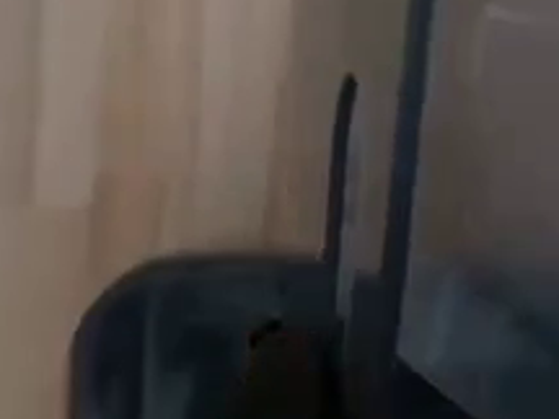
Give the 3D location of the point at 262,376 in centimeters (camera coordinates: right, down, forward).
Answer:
(-0.2, 1.7, 8.7)

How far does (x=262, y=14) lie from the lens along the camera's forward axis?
0.310 m

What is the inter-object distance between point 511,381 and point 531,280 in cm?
3.7

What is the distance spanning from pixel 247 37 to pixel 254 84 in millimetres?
17

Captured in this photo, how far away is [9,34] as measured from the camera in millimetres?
312

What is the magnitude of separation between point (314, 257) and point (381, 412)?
0.759ft

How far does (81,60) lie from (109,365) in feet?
0.376

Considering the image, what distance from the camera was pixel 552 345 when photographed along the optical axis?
0.983 ft

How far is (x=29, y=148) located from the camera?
31.5cm

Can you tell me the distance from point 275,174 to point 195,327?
6.4cm

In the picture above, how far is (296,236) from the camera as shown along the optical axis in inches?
12.38

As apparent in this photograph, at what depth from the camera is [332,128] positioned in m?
0.312

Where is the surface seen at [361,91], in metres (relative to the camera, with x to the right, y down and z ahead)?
(0.030, -0.043, 0.310)

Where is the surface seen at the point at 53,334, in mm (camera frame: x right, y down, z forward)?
(-88, 49, 320)

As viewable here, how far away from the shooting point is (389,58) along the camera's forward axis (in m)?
0.308

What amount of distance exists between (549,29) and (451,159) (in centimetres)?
5.4

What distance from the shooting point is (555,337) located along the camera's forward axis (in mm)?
299

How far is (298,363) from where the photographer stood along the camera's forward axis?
91 millimetres
